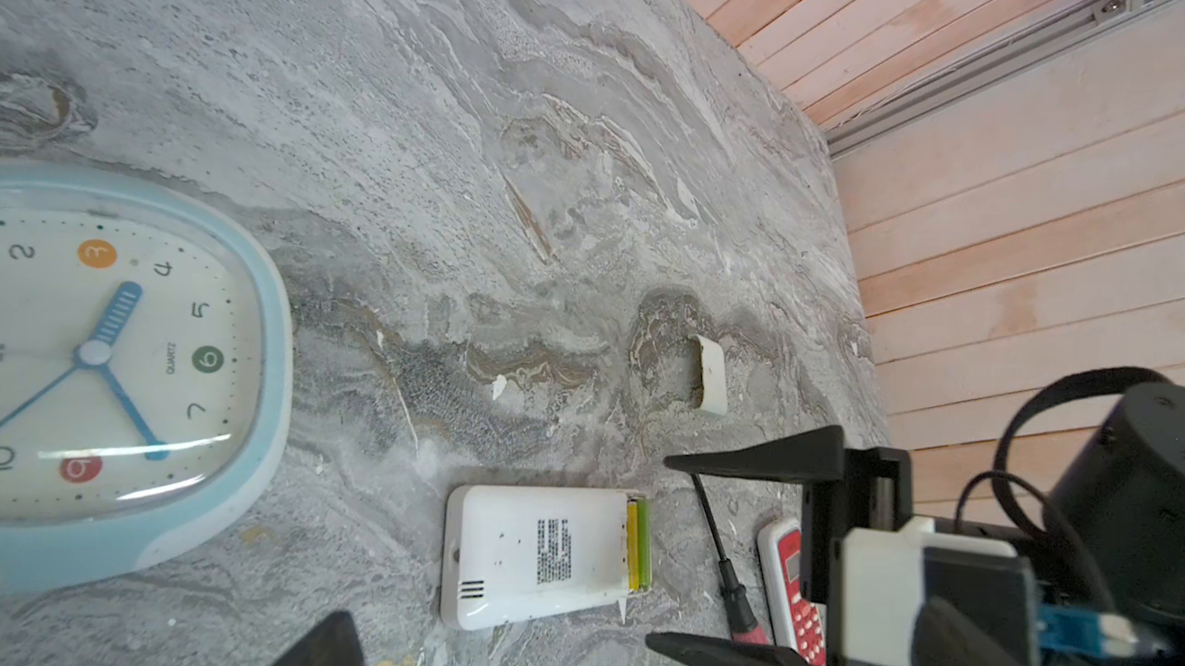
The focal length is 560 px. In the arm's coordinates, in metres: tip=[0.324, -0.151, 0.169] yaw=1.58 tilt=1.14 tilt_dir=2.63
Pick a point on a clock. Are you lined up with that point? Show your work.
Clock: pixel (76, 333)
Spot straight below the gripper: (287, 625)
Offset right in the picture ≈ -0.077 m
Offset up in the picture ≈ 0.066 m
Picture right, in the arm's axes = (cos(yaw), sin(yaw)) = (cos(1.58), sin(1.58)) = (-0.009, 1.000)
Picture up, in the arm's axes = (-sin(yaw), cos(yaw)) = (-1.000, -0.009)
Move = offset right × picture right + offset up × picture up = -0.077 × (-0.009, 1.000) + 0.066 × (-1.000, -0.009) = (-0.065, -0.078) m
New position = tip + move = (0.324, -0.151) + (-0.065, -0.078) = (0.259, -0.229) m
Distance to move = √((-0.065)² + (-0.078)²) = 0.102 m
Lined up (within 0.02 m)? 0.102 ≥ 0.02, so no
